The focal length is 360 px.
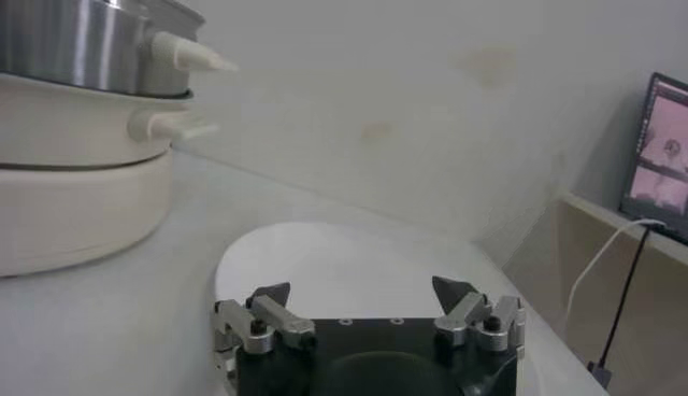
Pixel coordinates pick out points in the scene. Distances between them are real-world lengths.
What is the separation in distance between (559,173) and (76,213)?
767 mm

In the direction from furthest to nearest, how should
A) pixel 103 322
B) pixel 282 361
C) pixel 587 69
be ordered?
pixel 587 69 > pixel 103 322 > pixel 282 361

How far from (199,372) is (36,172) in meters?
0.175

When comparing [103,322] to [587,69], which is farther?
[587,69]

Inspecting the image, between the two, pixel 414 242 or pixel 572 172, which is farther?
pixel 572 172

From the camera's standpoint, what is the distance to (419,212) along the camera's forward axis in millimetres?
712

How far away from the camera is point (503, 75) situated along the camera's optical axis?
640 mm

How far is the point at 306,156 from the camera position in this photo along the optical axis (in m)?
0.668

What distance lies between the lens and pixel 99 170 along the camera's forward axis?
26.9cm

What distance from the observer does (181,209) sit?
451 millimetres

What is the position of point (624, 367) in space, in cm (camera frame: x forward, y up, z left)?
(80.7, -37.4, -63.8)

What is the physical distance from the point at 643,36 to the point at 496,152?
319 millimetres

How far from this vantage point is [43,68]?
0.706 feet

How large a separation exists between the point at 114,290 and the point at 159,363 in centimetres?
8.9

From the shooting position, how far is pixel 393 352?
0.142 meters

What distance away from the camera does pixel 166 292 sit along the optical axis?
11.98 inches

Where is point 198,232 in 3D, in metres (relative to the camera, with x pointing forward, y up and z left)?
(0.412, -0.033, 0.173)

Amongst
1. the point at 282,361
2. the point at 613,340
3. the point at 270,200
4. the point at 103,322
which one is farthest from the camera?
the point at 613,340

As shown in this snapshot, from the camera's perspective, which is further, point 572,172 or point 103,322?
point 572,172

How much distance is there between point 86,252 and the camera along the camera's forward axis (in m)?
0.285

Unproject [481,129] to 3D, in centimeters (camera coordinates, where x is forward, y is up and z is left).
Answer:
(66.8, 14.1, -25.4)

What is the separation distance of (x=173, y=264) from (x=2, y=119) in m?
0.176

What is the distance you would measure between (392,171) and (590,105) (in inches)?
15.45
